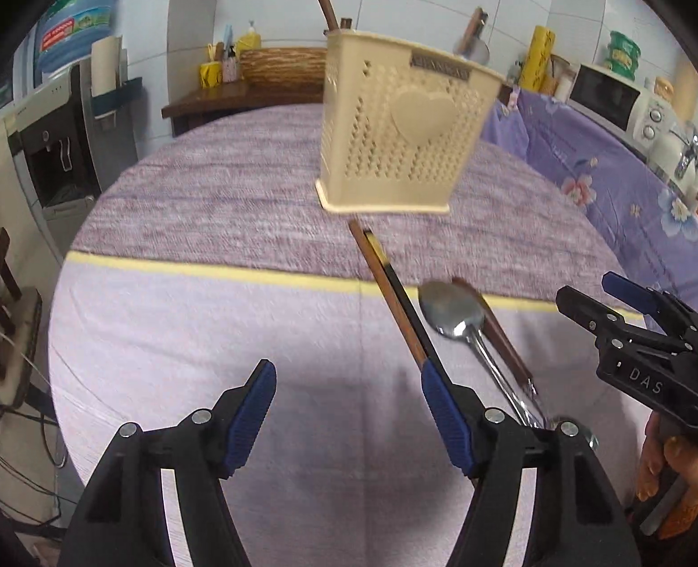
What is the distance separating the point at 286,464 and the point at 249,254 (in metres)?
0.14

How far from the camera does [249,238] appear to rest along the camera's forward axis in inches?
8.04

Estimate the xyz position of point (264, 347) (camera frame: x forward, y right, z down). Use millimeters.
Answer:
(148, -48, 36)

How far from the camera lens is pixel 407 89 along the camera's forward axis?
158 millimetres

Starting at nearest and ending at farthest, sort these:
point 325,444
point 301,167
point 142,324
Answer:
point 325,444
point 142,324
point 301,167

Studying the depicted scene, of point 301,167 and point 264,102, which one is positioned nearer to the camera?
point 301,167

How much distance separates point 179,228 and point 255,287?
0.10 meters

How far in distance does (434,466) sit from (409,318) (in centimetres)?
9.1

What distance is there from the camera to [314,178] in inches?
10.89

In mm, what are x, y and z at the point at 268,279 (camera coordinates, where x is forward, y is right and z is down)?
(180, -54, -3)

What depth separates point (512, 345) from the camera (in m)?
0.16

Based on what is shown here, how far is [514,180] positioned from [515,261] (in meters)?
0.25

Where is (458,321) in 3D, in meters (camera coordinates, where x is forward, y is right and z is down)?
(0.164, 0.070, 0.024)

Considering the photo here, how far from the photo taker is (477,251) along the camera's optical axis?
23.4cm

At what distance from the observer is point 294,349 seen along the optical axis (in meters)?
0.15

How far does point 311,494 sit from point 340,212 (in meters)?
0.21

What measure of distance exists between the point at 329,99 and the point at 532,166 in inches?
38.03

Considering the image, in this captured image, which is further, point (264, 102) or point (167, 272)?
point (264, 102)

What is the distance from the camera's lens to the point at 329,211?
23.6 centimetres

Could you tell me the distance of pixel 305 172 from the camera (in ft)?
0.93

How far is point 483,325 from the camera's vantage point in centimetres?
16.6

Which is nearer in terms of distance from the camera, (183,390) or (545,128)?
(183,390)

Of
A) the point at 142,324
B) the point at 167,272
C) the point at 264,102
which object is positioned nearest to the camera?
the point at 142,324
